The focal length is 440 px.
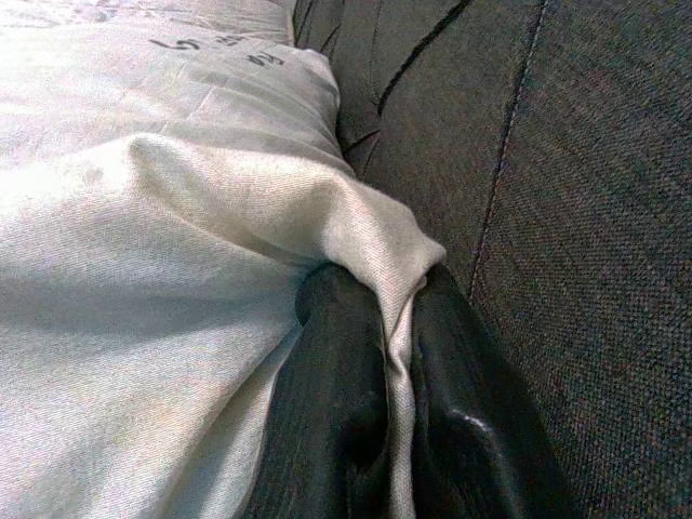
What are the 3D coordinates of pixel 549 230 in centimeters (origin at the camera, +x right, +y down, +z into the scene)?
(6.3, -0.8, 13.6)

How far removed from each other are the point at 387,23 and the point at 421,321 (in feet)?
0.988

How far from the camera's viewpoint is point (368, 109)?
1.047 feet

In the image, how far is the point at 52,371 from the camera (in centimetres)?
8.3

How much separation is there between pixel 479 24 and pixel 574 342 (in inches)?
6.01

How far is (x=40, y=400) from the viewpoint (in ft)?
0.265

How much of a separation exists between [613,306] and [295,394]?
8.8cm

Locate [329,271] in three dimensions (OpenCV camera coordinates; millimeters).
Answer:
(-3, 3, 82)

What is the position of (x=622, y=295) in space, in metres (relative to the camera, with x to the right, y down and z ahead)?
(0.067, 0.010, 0.108)

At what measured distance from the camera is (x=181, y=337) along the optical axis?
3.52 inches

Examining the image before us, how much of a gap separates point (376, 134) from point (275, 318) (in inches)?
9.00

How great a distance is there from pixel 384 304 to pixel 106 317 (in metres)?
0.053

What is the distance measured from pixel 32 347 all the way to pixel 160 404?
27 millimetres

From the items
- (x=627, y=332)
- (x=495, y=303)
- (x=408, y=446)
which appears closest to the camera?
(x=408, y=446)

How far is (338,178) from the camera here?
8.3 centimetres

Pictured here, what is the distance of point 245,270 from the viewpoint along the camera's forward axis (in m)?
0.086

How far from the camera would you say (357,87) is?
0.350 m

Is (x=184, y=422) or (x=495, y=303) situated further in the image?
(x=495, y=303)

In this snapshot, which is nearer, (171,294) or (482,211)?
(171,294)

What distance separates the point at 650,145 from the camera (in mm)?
110

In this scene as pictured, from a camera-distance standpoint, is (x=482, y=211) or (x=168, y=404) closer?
(x=168, y=404)

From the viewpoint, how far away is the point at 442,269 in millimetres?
82

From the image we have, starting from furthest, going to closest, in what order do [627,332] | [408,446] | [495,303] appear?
[495,303]
[627,332]
[408,446]
